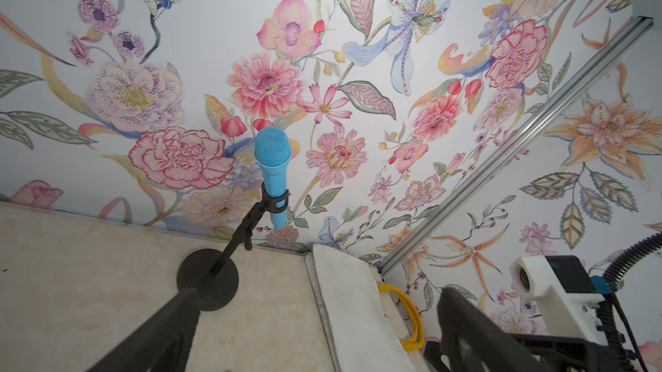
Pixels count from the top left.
- What's the distance between the gripper's fingertips and the black stand located at (206,270)? Round it. Tell me briefly.
- Around 43 centimeters to the black stand located at (206,270).
